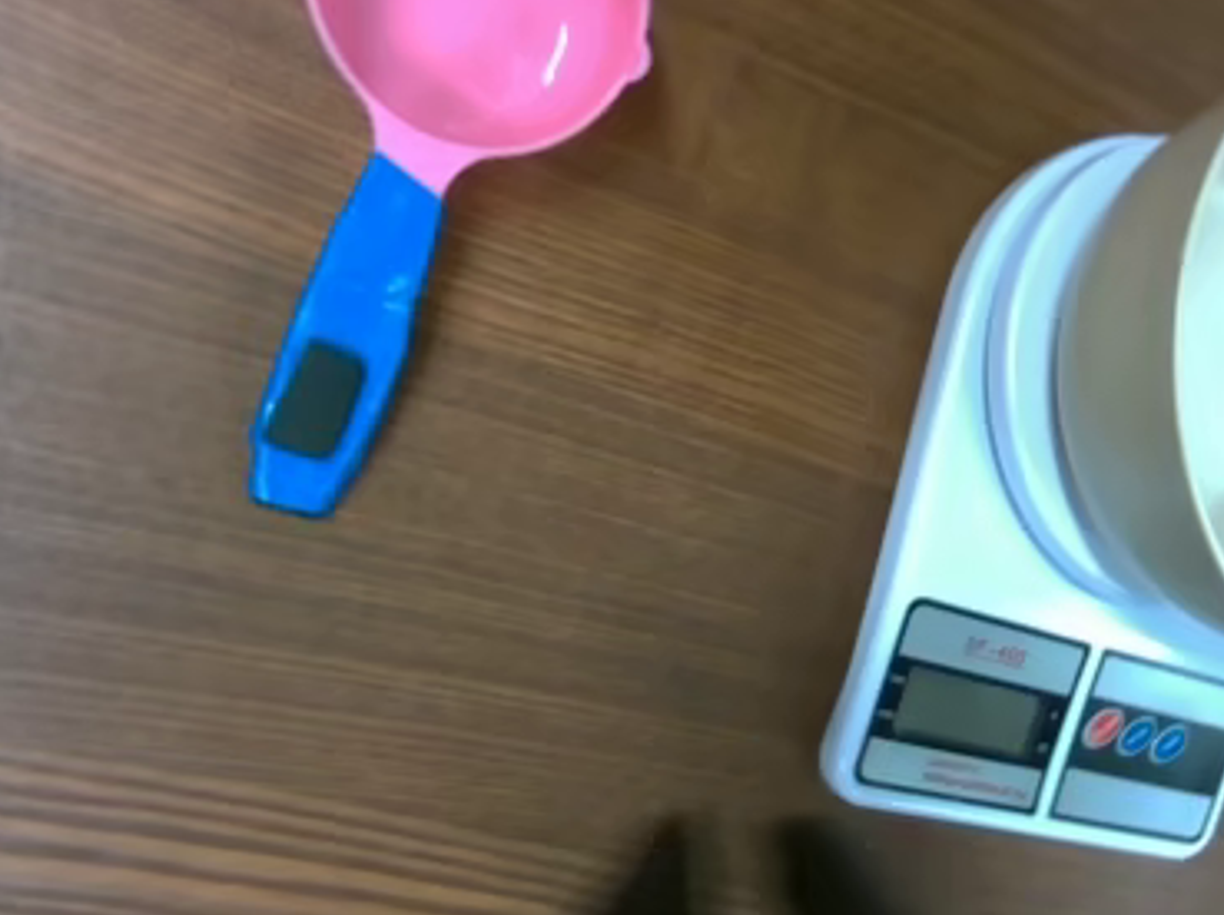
(1) one word, left or right: which side of the white scale at column 1043, row 717 is the blue handle at column 343, row 353 on in the picture?
Solution: Left.
(2) As the frame is displayed, does the blue handle at column 343, row 353 sit down or up from the white scale at column 1043, row 717?
Solution: Up.
